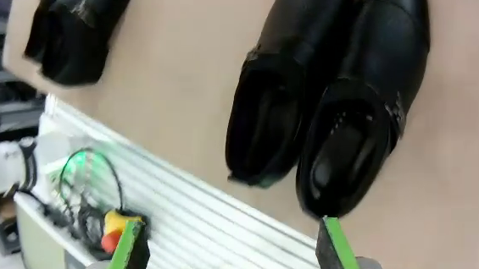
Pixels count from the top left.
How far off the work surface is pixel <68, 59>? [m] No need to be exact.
Roughly 0.07 meters.
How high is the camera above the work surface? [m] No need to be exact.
Roughly 0.34 meters.
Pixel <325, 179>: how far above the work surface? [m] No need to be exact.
Roughly 0.09 meters.
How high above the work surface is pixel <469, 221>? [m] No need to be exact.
Roughly 0.00 meters.
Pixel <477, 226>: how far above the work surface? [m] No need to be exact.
Roughly 0.00 meters.
